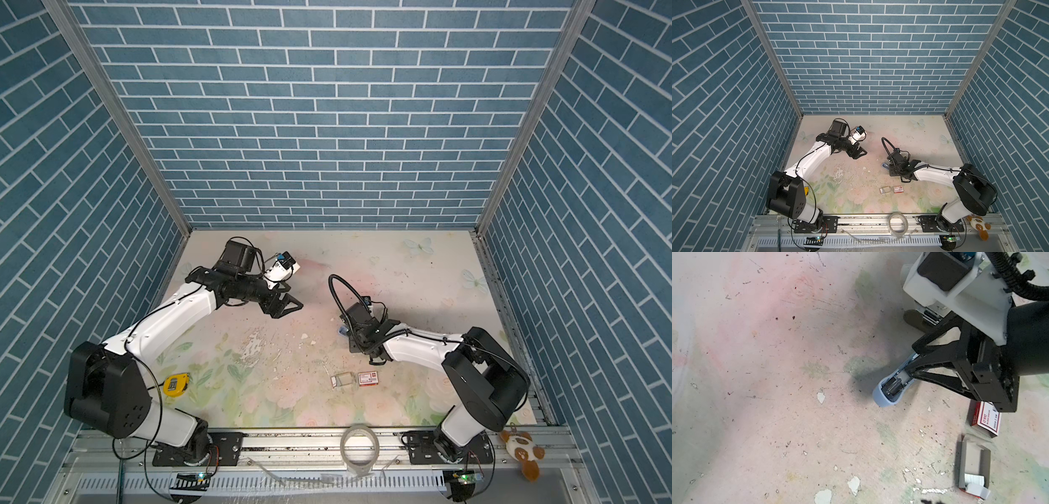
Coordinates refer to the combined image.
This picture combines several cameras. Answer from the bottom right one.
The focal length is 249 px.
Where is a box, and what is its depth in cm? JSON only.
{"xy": [986, 422], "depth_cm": 30.7}
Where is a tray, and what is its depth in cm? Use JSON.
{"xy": [975, 467], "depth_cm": 29.9}
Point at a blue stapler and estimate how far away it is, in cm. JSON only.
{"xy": [888, 394], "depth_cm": 27.7}
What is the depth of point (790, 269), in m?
0.336
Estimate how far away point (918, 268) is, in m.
0.190
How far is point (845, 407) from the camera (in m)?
0.289
